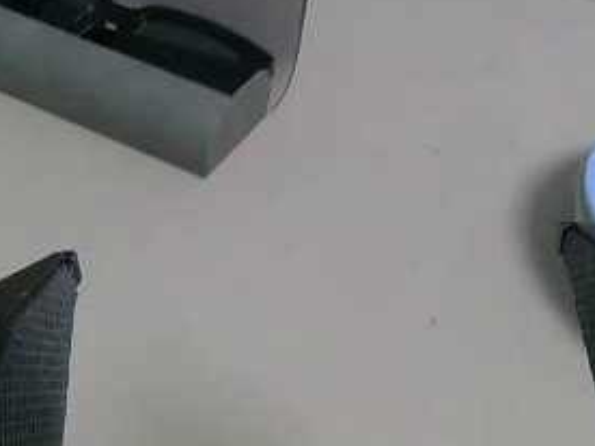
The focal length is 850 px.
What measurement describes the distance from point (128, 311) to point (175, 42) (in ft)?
0.450

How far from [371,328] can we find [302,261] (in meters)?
0.037

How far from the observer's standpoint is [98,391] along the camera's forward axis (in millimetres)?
249

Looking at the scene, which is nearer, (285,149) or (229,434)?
(229,434)

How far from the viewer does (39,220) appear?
299 millimetres

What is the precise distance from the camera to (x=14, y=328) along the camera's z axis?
101mm

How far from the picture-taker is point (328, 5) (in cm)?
48.1

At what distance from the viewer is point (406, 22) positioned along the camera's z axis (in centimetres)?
48.3

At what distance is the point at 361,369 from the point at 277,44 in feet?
0.544

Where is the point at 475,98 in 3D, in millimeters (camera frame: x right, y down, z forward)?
(89, -63, 432)

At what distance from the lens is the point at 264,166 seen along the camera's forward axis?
0.351 metres

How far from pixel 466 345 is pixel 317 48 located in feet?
0.663

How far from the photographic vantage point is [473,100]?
0.429 meters

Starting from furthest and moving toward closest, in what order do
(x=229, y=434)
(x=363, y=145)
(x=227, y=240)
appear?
(x=363, y=145) > (x=227, y=240) > (x=229, y=434)

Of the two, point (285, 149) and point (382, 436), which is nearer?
point (382, 436)

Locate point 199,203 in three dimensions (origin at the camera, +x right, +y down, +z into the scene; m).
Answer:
(-0.038, -0.007, 0.324)

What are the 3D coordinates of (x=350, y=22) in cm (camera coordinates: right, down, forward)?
(2.8, -11.1, 47.0)

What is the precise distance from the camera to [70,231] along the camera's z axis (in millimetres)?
298

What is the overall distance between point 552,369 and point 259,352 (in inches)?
4.03

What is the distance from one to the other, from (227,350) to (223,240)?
5.3 cm

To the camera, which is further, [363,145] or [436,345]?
[363,145]

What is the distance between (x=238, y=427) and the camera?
0.820 feet

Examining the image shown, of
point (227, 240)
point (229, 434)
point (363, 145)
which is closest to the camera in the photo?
point (229, 434)
